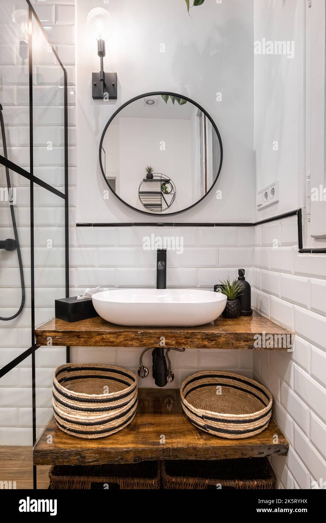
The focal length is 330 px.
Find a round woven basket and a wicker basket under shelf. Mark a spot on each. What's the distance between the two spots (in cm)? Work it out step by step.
Round woven basket: pixel (226, 403), depth: about 151.4 cm
Wicker basket under shelf: pixel (106, 477), depth: about 140.9 cm
Difference in the image plane: about 58.8 cm
Depth difference = 151.4 - 140.9 = 10.5 cm
Distance = sqrt(difference in the image plane^2 + depth difference^2) = sqrt(58.8^2 + 10.5^2) = 59.7 cm
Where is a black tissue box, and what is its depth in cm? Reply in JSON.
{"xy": [74, 309], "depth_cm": 139.1}
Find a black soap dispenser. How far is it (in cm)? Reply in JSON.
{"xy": [245, 295], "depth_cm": 150.3}
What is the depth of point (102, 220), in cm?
168.7
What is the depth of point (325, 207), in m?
1.054
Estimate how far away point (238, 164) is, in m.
1.693
